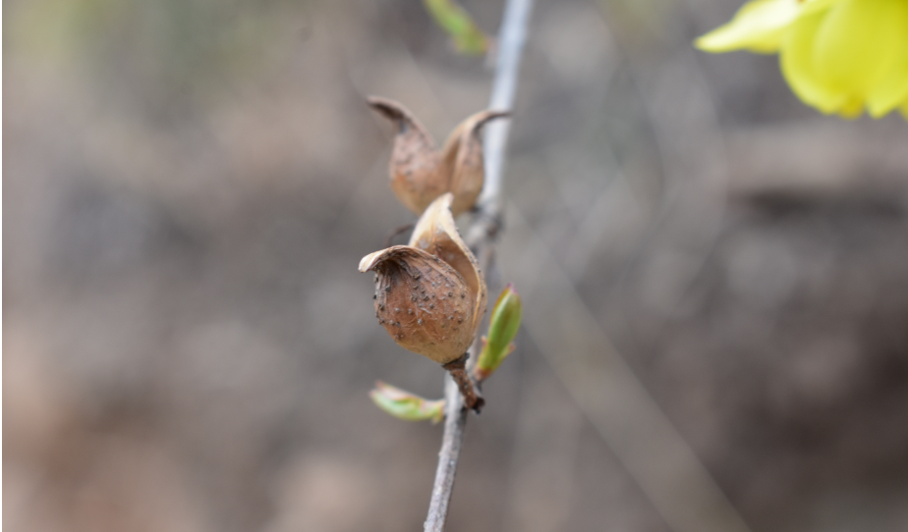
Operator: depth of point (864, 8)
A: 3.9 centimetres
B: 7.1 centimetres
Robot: B
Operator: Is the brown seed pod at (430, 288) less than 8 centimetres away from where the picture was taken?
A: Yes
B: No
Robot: A
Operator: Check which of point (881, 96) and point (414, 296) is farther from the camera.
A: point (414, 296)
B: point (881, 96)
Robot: B
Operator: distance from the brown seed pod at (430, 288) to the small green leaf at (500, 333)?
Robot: 1.2 centimetres
